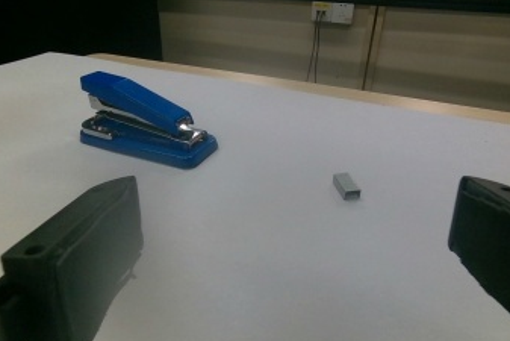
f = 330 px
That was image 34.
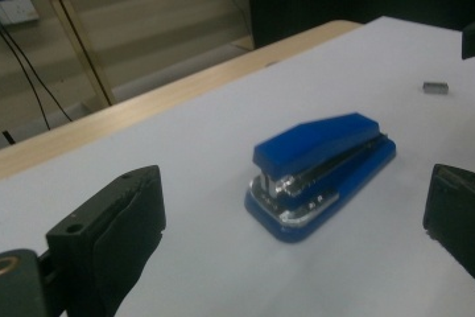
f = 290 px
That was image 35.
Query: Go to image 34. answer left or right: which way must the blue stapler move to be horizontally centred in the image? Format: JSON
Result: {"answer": "right"}
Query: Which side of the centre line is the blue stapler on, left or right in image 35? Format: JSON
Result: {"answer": "right"}
